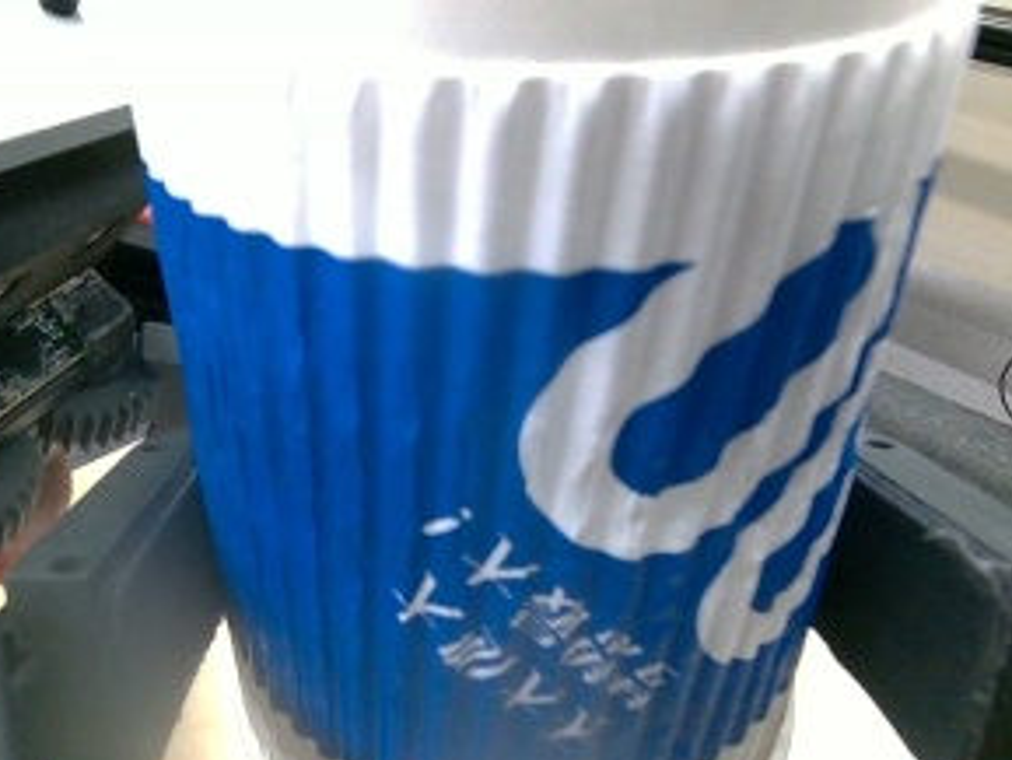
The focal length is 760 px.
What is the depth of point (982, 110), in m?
1.236
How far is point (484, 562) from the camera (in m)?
0.057
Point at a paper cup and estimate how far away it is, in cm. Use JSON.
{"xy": [534, 264], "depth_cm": 4.6}
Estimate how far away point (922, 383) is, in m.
1.514
